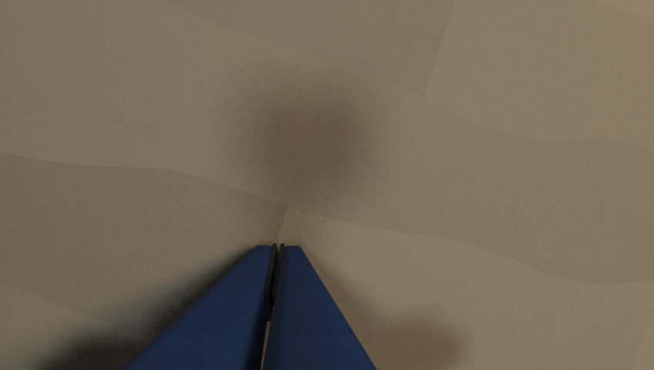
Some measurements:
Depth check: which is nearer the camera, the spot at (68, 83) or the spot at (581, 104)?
spot at (68, 83)

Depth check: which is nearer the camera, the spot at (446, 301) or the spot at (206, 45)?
spot at (206, 45)

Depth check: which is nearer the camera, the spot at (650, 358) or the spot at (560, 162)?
spot at (560, 162)

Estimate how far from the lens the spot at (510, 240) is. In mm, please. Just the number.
149

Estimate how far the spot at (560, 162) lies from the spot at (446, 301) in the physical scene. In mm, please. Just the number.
58

